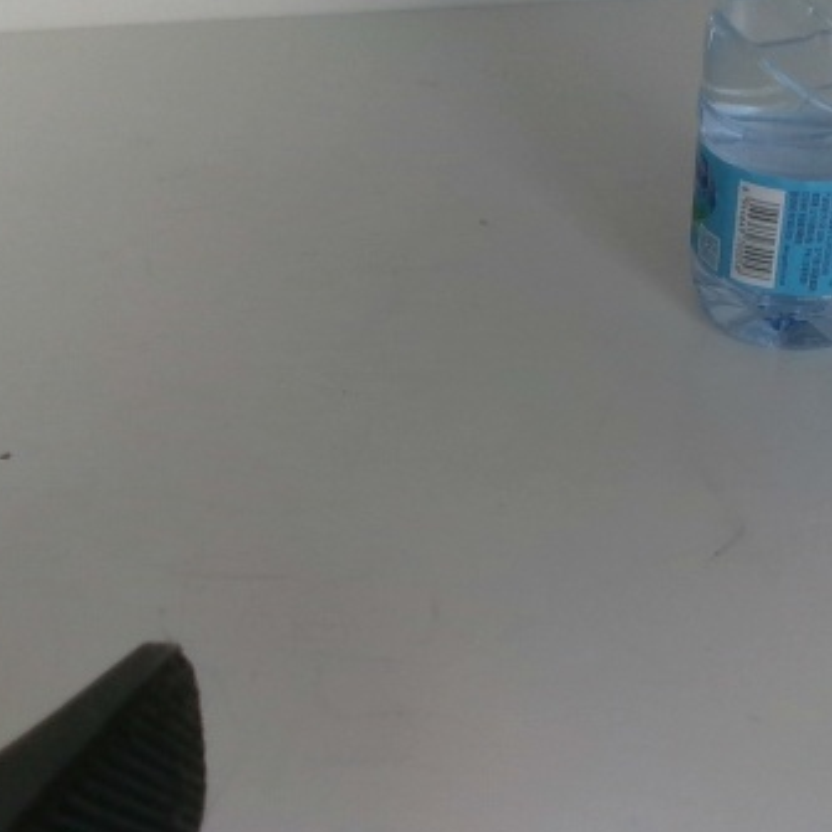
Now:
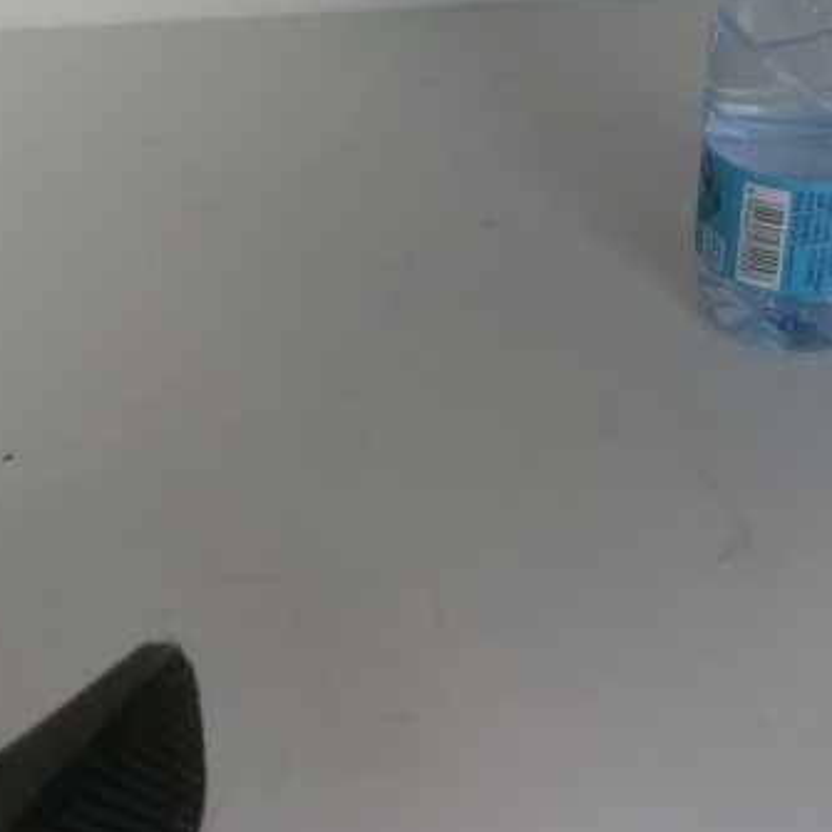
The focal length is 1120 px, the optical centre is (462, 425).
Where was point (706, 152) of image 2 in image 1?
[702, 152]
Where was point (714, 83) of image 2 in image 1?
[709, 83]
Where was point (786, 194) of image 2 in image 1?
[781, 193]
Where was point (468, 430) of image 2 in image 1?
[464, 429]
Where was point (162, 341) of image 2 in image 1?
[159, 340]
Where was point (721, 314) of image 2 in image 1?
[716, 312]
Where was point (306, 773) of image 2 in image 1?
[303, 770]
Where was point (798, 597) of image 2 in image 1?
[793, 594]
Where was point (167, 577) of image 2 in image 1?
[164, 575]
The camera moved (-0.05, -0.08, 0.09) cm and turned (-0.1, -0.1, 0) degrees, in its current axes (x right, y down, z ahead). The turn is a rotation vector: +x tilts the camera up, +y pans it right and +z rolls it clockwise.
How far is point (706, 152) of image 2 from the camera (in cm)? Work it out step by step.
Match in image 1: (702, 152)
Lens distortion: small
Corrected for the turn = (702, 152) rotated by (0.1, 0.1, 0) degrees = (704, 150)
Shift in x = 704 - 706 = -2 px, too small to triangulate
Depth ~ 32.6 cm
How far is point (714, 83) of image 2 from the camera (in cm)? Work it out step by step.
Match in image 1: (709, 83)
Lens distortion: small
Corrected for the turn = (709, 83) rotated by (0.1, 0.1, 0) degrees = (711, 81)
Shift in x = 711 - 714 = -3 px, too small to triangulate
Depth ~ 32.2 cm
